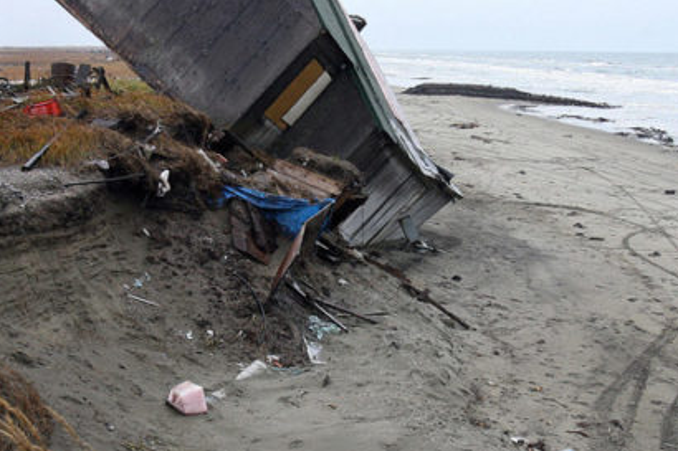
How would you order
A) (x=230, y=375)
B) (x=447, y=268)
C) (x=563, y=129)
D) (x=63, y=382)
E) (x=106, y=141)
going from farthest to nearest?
(x=563, y=129)
(x=447, y=268)
(x=106, y=141)
(x=230, y=375)
(x=63, y=382)

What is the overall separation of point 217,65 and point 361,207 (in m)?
3.17

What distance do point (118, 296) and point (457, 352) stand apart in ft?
12.4

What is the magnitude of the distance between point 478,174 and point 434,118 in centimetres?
1506

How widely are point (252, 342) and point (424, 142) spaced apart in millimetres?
19524

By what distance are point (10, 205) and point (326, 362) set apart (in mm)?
3376

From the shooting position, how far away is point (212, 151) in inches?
471

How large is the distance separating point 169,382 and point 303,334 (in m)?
1.94

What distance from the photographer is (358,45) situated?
16.7m

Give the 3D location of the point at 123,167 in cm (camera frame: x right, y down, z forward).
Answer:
(-232, -62, 886)

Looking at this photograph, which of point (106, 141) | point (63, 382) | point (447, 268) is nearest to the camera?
point (63, 382)

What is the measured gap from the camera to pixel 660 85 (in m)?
71.3

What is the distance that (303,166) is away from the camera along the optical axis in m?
11.7

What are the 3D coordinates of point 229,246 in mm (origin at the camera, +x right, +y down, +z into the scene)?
(-1229, 236, 9304)

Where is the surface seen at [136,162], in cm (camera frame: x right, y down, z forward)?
(-218, -68, 888)

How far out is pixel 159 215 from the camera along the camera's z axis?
9068mm

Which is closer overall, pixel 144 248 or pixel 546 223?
pixel 144 248

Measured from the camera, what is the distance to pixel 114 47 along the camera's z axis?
13.4 meters

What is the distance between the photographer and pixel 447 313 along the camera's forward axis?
10.6 m

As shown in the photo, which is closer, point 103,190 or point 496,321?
point 103,190

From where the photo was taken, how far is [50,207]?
7.73m

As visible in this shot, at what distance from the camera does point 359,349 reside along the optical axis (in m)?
8.80

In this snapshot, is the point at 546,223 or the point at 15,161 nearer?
the point at 15,161
